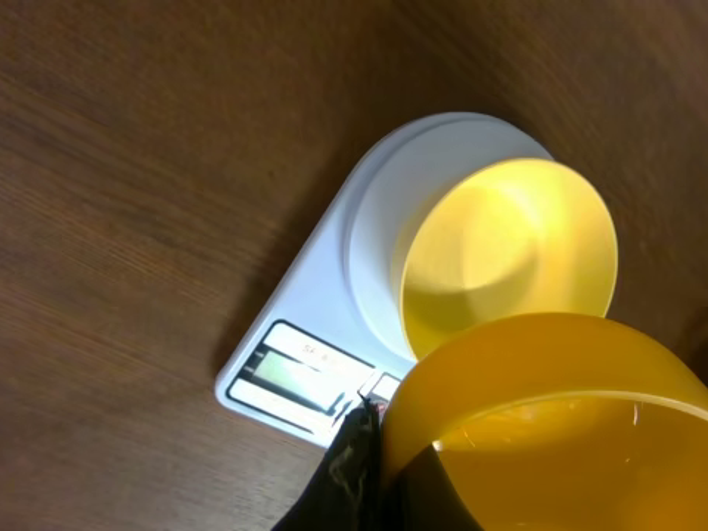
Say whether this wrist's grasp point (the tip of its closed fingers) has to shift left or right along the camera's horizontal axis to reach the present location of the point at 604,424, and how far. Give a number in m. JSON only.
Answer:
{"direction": "right", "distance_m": 0.045}

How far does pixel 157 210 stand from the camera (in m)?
0.254

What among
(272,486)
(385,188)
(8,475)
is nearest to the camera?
(385,188)

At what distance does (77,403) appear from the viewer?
0.872 ft

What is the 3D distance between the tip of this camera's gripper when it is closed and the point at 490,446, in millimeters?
25

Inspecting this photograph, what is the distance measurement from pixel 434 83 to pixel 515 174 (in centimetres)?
8.7

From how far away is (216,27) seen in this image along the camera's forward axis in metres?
0.241

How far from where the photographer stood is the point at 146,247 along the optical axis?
0.257 meters

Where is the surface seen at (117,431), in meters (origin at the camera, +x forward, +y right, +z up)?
(0.275, -0.131, -0.092)

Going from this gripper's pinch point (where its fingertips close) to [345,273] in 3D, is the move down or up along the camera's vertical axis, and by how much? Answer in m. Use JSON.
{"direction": "up", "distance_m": 0.030}

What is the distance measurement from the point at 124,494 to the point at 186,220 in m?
0.164

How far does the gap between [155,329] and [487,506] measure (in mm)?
215

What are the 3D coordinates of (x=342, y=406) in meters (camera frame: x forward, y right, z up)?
(0.288, -0.006, -0.084)

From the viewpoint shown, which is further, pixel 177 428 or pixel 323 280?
pixel 177 428

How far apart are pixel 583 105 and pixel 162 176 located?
0.859ft

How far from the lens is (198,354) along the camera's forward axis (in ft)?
0.907

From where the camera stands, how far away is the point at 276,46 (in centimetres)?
25.0

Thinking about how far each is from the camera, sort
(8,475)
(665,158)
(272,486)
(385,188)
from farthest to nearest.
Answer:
1. (665,158)
2. (272,486)
3. (8,475)
4. (385,188)

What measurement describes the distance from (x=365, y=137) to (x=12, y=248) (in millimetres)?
184

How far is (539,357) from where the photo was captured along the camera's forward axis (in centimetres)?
7.8

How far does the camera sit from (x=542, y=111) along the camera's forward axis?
0.298 meters

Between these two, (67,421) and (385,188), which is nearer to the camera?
(385,188)

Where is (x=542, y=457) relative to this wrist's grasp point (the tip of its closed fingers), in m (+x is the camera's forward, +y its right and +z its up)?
(0.007, 0.035, -0.009)

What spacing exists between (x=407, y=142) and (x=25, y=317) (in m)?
0.210

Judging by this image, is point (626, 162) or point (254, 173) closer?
point (254, 173)

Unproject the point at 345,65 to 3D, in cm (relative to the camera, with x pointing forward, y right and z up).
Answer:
(26.1, -0.4, 10.9)

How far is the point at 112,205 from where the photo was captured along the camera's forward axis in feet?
0.815
